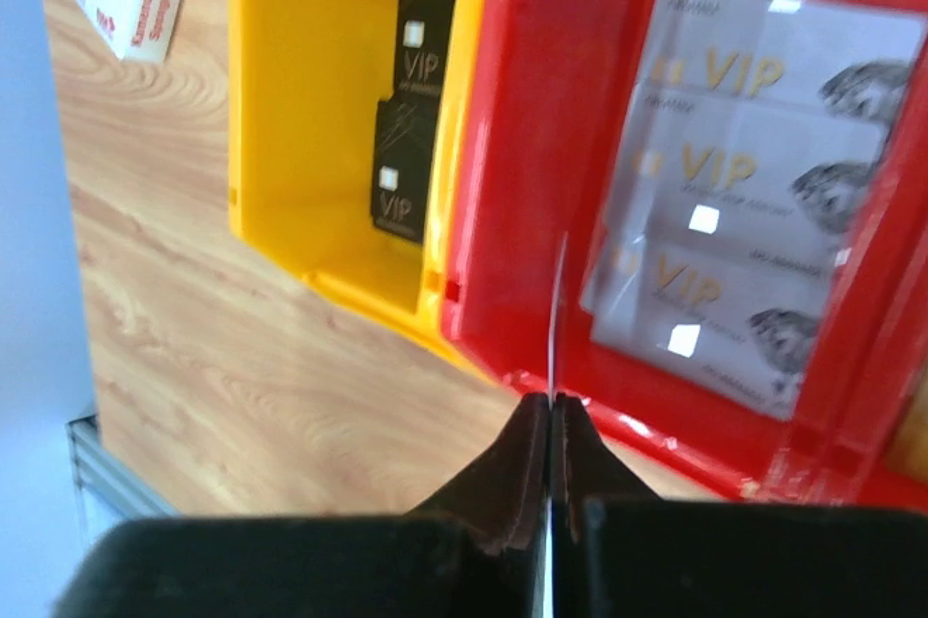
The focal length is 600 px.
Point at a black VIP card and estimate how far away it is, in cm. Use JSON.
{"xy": [407, 120], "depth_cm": 27.3}
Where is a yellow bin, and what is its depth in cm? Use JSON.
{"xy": [308, 48], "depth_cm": 24.3}
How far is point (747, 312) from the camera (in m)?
0.22
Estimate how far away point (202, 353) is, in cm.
45.0
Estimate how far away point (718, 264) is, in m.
0.22
